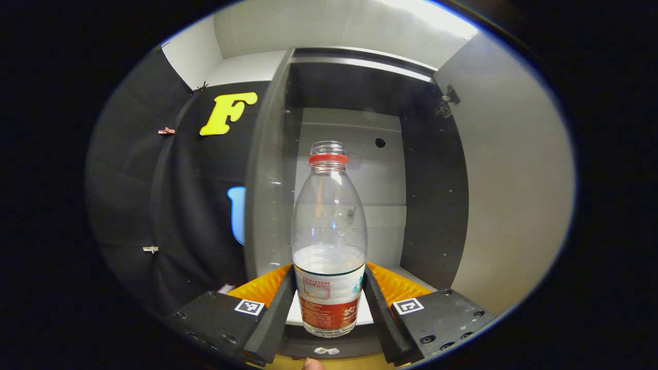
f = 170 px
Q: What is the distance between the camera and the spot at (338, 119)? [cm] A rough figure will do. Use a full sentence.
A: In this image, the depth of the spot at (338, 119) is roughly 52 centimeters.
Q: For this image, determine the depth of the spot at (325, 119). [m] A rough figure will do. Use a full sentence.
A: Looking through the camera, the spot at (325, 119) is about 0.52 meters away.
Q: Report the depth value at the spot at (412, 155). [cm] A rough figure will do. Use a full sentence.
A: Looking through the camera, the spot at (412, 155) is about 46 centimeters away.
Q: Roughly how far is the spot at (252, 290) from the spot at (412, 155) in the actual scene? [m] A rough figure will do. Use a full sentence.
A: A straight line from the spot at (252, 290) to the spot at (412, 155) would be 0.53 meters long.
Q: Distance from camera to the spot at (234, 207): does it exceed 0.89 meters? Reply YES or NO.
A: NO
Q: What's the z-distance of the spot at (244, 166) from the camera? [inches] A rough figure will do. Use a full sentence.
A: The estimated depth of the spot at (244, 166) from the camera is 25 inches.
